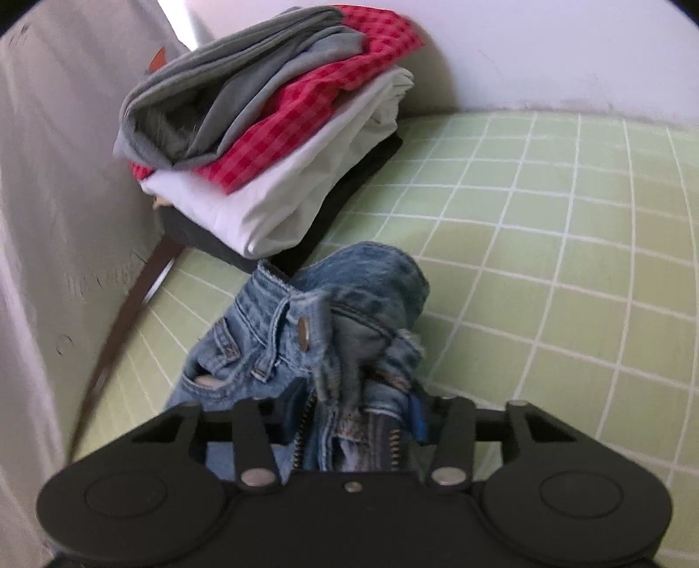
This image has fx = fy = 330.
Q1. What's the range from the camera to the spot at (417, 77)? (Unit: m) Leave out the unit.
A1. 0.304

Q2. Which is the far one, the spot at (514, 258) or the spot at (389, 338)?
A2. spot at (514, 258)

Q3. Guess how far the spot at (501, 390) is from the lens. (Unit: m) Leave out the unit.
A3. 0.149

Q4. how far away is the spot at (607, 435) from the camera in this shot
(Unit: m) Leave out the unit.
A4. 0.107

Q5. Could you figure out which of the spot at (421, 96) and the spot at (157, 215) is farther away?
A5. spot at (157, 215)

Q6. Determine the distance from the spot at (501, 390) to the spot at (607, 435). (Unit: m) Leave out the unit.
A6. 0.062

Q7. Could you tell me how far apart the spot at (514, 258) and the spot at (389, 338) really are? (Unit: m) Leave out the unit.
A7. 0.108

